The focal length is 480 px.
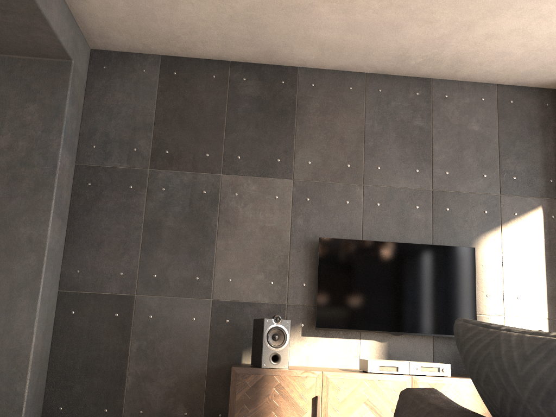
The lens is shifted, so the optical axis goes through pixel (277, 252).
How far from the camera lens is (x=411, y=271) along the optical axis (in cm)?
378

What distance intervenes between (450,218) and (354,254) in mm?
901

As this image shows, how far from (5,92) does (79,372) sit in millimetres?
2169

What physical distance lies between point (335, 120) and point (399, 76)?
2.34 ft

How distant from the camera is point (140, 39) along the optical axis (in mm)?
3853

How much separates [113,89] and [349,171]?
6.81 ft

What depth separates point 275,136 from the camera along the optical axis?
3.99m

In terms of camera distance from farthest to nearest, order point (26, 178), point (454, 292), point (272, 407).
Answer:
point (454, 292)
point (26, 178)
point (272, 407)

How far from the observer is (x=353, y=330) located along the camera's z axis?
12.0ft

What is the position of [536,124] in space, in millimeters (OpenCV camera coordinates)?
(2246, -1112, 4172)

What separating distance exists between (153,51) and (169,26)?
0.39 meters

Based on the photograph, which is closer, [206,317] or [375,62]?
[206,317]

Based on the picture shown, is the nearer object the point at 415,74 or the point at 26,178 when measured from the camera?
the point at 26,178

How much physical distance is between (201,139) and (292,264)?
1.27 m

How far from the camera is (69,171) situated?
3.73 meters

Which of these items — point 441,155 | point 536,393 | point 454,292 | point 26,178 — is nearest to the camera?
point 536,393

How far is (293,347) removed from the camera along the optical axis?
370 centimetres

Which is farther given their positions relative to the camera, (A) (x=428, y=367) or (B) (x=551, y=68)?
(B) (x=551, y=68)

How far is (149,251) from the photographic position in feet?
12.3

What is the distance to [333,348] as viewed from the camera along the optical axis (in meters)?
3.72

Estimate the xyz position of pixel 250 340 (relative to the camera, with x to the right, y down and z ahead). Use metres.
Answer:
(-0.21, 0.67, 3.69)

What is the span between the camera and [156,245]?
3.77 meters

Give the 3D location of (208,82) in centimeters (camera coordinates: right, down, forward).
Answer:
(-59, -143, 404)
